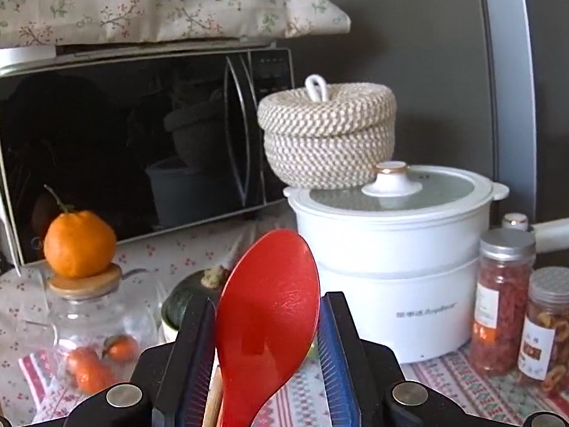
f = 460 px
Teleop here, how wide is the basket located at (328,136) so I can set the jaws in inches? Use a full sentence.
From the image, the width of the basket located at (328,136) is estimated at 6.1 in.
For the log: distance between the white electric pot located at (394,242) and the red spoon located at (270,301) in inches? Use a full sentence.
The distance from the white electric pot located at (394,242) to the red spoon located at (270,301) is 12.5 in.
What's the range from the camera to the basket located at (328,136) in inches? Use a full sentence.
From the lens, the basket located at (328,136) is about 19.5 in away.
